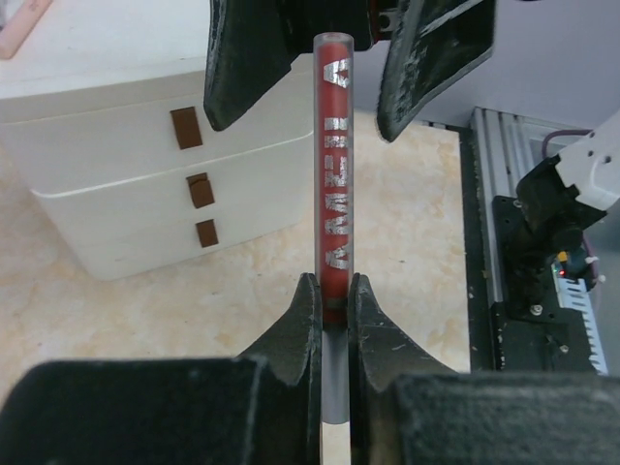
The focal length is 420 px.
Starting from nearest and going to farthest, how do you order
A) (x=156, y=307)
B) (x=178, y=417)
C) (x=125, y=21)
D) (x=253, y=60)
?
1. (x=178, y=417)
2. (x=253, y=60)
3. (x=125, y=21)
4. (x=156, y=307)

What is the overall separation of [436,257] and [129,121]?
0.392 metres

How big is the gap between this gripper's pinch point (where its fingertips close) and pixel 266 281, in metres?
0.367

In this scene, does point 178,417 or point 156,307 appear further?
point 156,307

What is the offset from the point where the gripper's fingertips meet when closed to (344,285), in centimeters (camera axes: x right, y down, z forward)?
(0.1, -0.2, -1.2)

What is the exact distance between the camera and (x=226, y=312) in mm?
481

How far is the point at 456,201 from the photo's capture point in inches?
23.90

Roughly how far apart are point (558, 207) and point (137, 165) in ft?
1.373

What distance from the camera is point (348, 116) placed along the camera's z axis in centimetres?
13.5

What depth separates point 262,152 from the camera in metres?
0.426

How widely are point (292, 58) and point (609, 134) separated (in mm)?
349

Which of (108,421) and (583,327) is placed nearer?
(108,421)

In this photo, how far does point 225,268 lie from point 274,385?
0.488 m

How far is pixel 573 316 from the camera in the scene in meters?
0.498

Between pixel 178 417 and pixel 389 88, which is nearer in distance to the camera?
pixel 178 417

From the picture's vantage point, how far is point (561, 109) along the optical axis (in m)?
0.714

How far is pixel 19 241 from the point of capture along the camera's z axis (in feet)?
1.691

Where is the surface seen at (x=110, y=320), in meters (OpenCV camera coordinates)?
(-0.215, 0.095, 0.467)

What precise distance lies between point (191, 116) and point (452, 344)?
0.369m

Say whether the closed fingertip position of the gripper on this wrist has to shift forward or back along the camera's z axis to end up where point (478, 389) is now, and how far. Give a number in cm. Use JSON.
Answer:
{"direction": "back", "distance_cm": 11.8}

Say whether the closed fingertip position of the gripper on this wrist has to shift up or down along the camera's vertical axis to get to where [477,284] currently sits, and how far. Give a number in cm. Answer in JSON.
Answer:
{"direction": "down", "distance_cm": 4.9}

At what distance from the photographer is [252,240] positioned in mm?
541

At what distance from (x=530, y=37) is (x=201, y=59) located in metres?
0.548

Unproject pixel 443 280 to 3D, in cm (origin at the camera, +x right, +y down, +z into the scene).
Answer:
(17.1, 6.1, 52.7)

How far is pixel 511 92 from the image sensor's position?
707mm

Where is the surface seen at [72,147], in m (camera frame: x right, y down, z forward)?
(-0.187, -0.067, 0.341)

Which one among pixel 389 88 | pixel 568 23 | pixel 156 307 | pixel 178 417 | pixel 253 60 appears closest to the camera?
pixel 178 417
